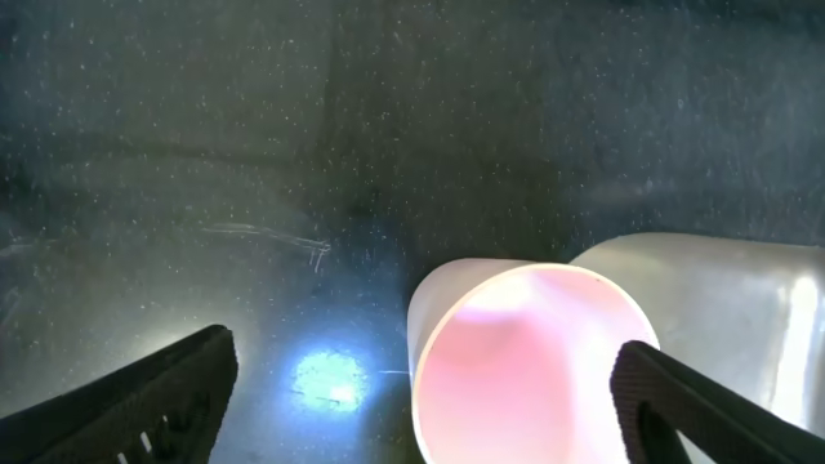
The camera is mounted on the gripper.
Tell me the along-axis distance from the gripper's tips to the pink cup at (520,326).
90mm
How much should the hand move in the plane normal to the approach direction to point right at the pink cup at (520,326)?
right by 49mm, then down by 54mm
